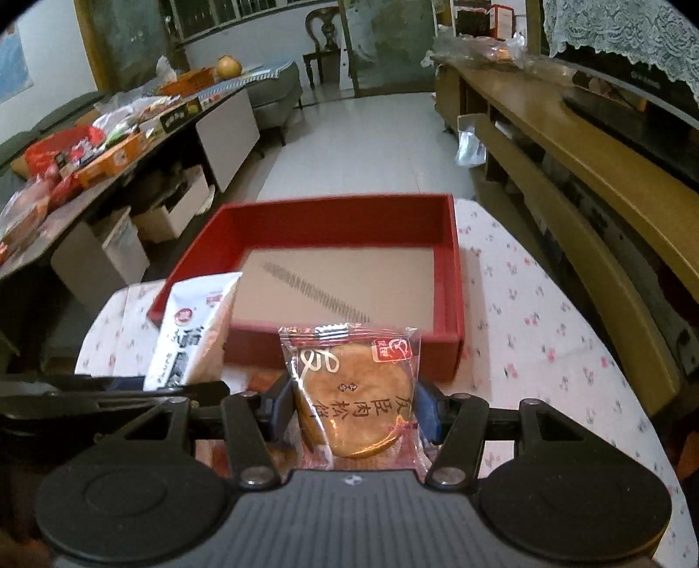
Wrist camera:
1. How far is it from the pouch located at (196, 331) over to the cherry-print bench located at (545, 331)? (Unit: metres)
approx. 0.302 m
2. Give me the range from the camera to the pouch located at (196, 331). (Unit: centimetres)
approx. 18.0 cm
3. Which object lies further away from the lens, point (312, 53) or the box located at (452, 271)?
point (312, 53)
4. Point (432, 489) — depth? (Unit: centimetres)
approx. 5.4 cm
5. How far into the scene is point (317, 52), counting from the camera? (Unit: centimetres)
approx. 257.2 cm
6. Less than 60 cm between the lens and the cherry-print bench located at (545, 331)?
yes
